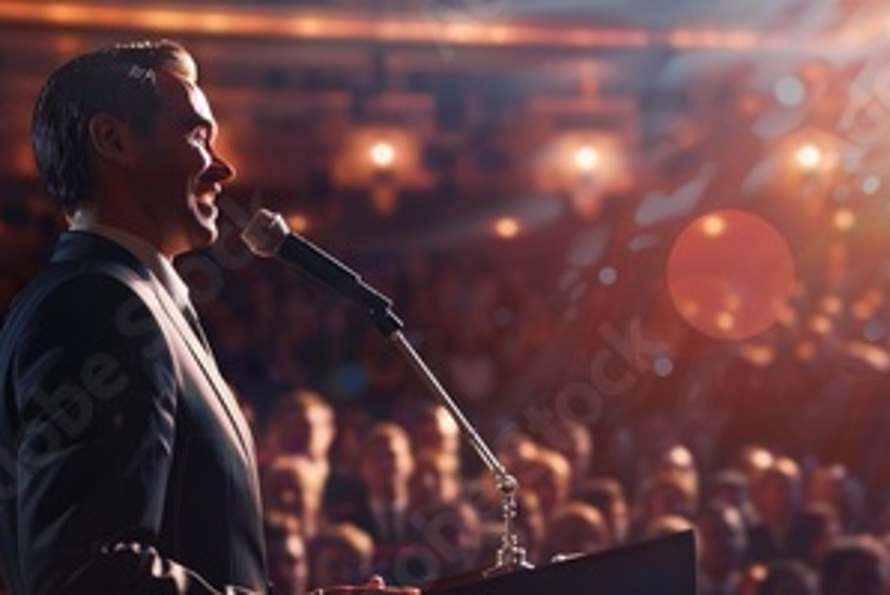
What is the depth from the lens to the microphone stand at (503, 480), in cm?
248.8
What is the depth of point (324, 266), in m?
2.457
